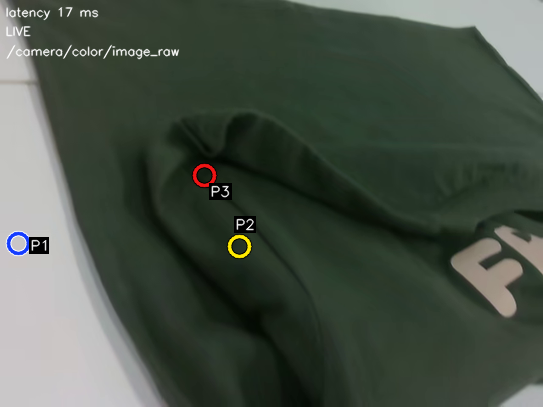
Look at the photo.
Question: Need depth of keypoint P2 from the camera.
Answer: That's 0.237m.

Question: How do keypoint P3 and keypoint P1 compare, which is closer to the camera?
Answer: Going with keypoint P1.

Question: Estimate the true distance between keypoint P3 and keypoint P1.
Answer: Straight line: 0.092m.

